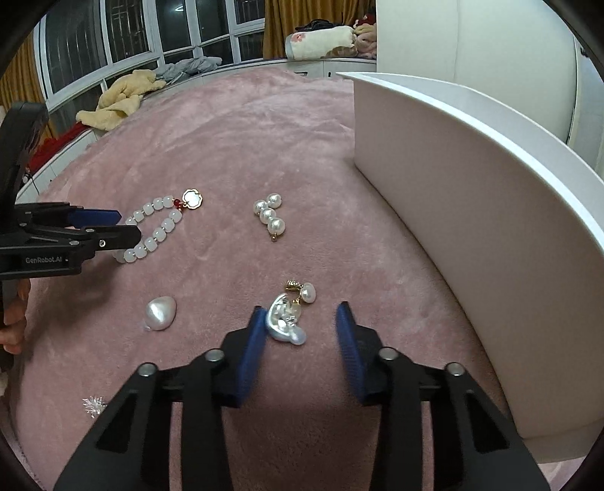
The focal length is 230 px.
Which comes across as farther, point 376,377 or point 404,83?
point 404,83

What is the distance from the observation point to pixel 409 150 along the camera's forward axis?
123mm

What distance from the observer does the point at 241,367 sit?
0.074m

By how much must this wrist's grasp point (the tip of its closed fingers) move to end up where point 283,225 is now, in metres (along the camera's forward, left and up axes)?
(0.027, 0.013, 0.054)

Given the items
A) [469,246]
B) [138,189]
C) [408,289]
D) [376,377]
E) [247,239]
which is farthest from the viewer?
[138,189]

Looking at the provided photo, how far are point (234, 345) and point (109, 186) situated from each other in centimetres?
25.8

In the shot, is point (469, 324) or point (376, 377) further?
point (469, 324)

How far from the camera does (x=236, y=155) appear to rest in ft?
0.728

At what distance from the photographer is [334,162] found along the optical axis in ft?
0.712

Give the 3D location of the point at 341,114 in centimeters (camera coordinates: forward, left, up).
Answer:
(30.8, -6.0, 20.8)

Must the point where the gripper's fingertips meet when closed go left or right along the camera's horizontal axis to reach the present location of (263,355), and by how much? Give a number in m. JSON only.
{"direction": "left", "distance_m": 0.021}

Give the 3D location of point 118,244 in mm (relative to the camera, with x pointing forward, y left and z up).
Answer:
(132, 135, 5)

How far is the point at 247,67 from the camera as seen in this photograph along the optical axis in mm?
1309

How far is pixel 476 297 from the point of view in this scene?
10.0 centimetres

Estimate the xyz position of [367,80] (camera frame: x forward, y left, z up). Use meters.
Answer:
(0.123, -0.045, 0.117)

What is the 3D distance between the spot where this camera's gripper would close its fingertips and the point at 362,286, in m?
0.038

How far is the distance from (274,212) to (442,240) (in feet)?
0.375

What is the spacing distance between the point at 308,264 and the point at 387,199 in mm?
89

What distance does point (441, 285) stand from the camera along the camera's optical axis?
4.98 inches

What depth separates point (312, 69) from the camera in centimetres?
117.7

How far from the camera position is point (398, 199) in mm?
161

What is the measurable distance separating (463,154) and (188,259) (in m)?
0.173

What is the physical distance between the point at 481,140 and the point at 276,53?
2.256 m

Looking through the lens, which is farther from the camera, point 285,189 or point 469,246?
point 285,189

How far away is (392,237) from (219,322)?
0.124 metres

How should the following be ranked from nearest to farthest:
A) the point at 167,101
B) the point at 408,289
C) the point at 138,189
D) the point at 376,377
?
the point at 376,377 → the point at 408,289 → the point at 138,189 → the point at 167,101

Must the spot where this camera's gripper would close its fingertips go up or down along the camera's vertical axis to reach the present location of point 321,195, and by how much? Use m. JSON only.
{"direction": "up", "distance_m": 0.081}
